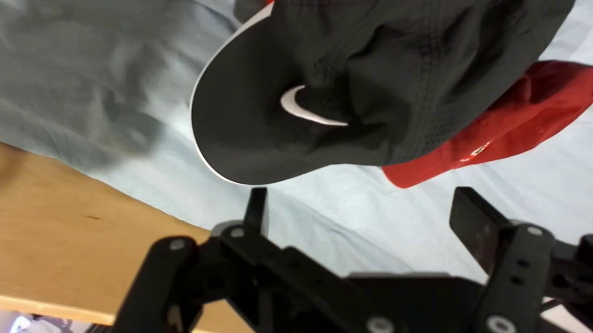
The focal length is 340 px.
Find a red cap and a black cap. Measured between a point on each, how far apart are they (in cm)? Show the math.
Red cap: at (546, 100), depth: about 28.7 cm
Black cap: at (346, 81), depth: about 23.4 cm
Offset in the image plane: about 17.6 cm
Depth offset = 28.7 - 23.4 = 5.3 cm
Distance = sqrt(offset in the image plane^2 + depth offset^2) = sqrt(17.6^2 + 5.3^2) = 18.4 cm
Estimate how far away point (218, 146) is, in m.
0.255
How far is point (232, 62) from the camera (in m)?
0.232
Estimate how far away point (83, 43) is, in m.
0.291
